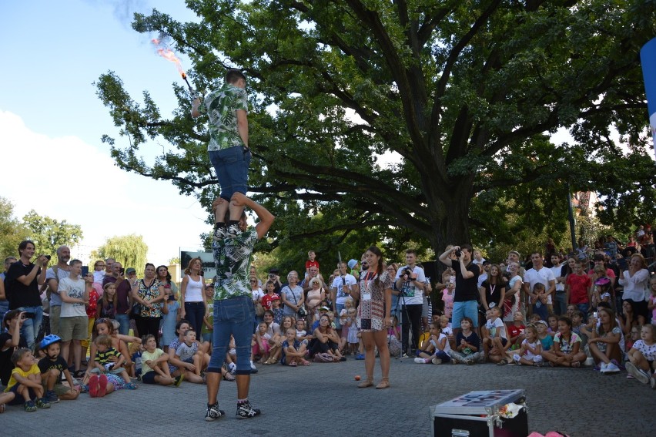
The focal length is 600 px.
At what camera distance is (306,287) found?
48.3ft

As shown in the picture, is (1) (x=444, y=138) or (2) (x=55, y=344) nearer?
(2) (x=55, y=344)

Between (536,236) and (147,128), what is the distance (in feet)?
53.5

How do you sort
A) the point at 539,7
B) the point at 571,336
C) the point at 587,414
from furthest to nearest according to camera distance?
the point at 539,7 → the point at 571,336 → the point at 587,414

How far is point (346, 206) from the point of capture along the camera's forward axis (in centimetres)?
2242

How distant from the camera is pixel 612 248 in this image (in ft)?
64.6

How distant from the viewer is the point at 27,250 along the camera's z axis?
9414 millimetres

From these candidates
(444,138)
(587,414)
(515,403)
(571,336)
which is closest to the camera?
(515,403)

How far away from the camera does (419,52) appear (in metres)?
18.8

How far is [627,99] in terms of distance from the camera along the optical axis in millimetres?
17344

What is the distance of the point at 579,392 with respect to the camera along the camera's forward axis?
24.0ft

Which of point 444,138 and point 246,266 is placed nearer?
point 246,266

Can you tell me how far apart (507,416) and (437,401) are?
2746 mm

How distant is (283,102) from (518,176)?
7.14m

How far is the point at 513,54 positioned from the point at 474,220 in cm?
1002

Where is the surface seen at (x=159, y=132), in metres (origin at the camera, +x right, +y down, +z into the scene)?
(-5.44, -2.79, 19.52)

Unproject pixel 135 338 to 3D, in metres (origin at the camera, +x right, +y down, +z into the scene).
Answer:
(-3.24, 2.02, 10.16)

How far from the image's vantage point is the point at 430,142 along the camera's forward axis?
720 inches

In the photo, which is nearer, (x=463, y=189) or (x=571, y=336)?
(x=571, y=336)

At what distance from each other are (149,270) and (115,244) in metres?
57.3

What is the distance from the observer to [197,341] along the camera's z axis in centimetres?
1024

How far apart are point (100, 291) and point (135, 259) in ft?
184

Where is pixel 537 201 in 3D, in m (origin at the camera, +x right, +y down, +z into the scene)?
(8.91, -0.72, 25.73)
